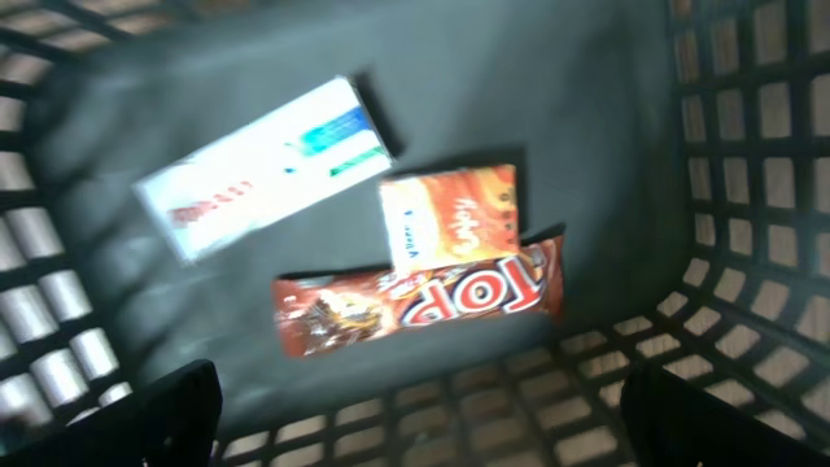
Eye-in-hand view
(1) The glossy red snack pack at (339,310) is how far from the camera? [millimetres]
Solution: Roughly 252 mm.
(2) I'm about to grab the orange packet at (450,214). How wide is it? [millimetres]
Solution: Roughly 51 mm.
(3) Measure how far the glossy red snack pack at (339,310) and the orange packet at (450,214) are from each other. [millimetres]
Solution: Roughly 88 mm.
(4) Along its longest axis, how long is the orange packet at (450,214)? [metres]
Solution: Roughly 0.075 m.
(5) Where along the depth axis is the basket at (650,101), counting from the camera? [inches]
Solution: Roughly 9.9 in.
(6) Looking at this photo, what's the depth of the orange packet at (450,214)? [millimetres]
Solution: Roughly 237 mm.
